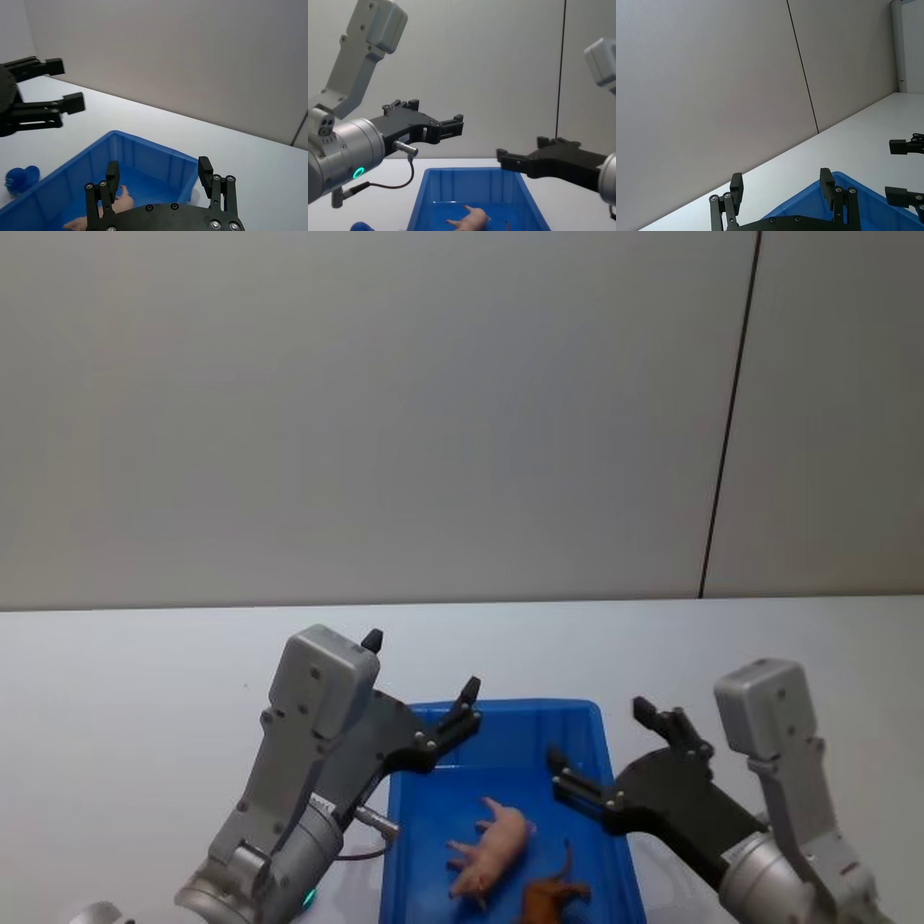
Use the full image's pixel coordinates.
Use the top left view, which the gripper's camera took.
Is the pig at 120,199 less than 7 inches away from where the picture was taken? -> nope
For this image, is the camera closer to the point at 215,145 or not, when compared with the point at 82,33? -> yep
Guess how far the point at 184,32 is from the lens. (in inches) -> approx. 18.8 inches
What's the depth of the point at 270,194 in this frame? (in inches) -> approx. 13.0 inches
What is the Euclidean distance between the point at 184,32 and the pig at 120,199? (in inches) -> approx. 16.2 inches
